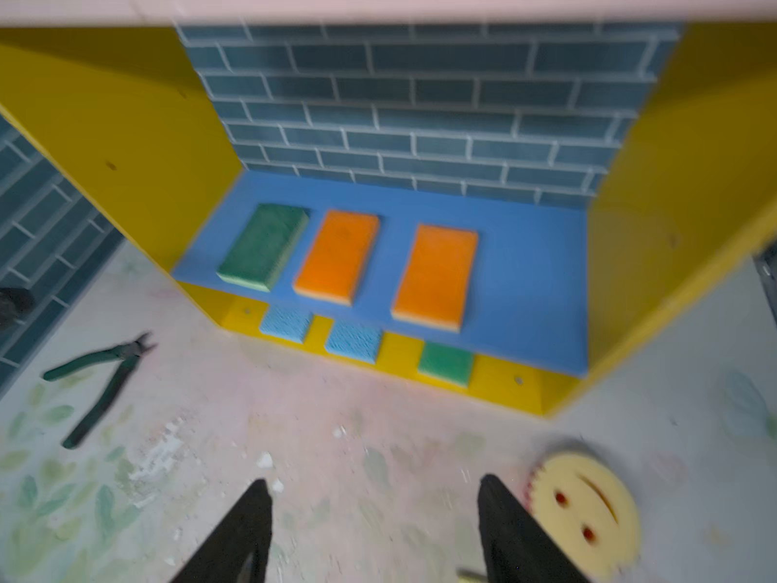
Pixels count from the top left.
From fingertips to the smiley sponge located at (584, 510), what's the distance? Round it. approx 0.36 metres
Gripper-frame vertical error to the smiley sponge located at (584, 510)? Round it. down 0.24 metres
